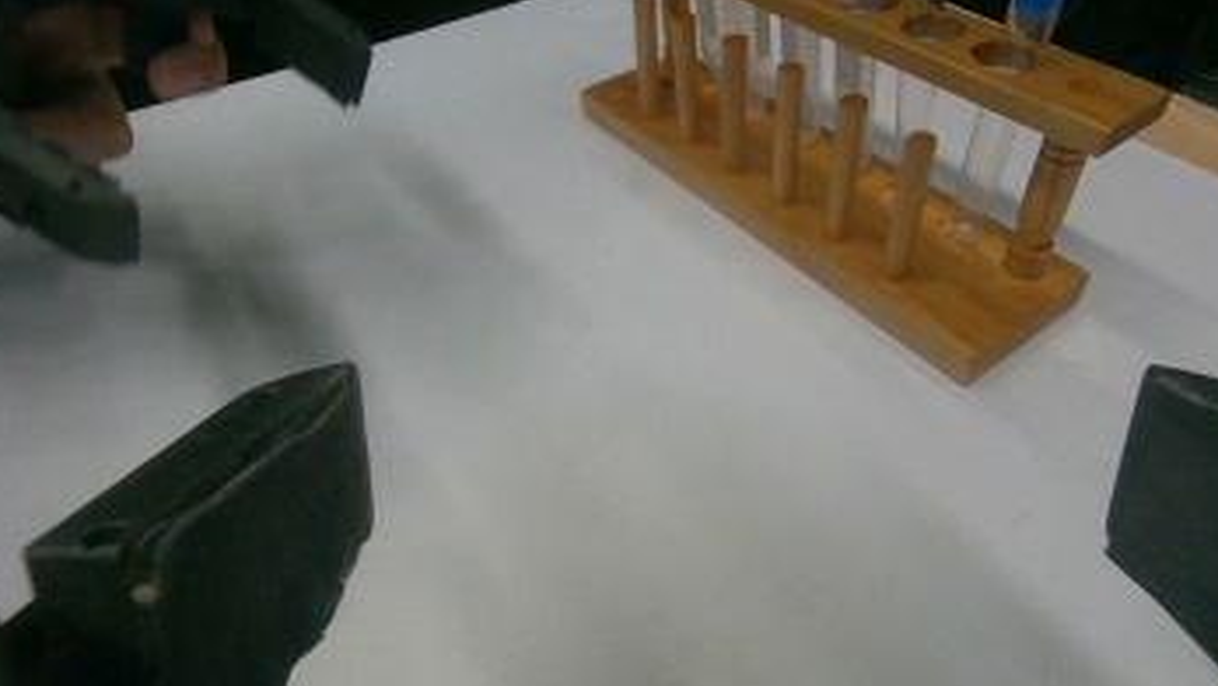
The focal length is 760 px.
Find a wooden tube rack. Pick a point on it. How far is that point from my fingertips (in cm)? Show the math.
Where the fingertips would meet: pixel (720, 408), depth ~ 11.2 cm
Wooden tube rack: pixel (964, 299), depth ~ 26.7 cm
Forward = object depth - fingertip depth = 26.7 - 11.2 = 15.5 cm
Right of the fingertips ~ 9.9 cm
Down from the fingertips ~ -2.7 cm
Total distance = sqrt(forward**2 + right**2 + down**2) = sqrt(15.5**2 + 9.9**2 + (-2.7)**2) = 18.6 cm
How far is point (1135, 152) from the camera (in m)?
0.352
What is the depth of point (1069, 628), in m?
0.201
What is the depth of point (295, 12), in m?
0.247
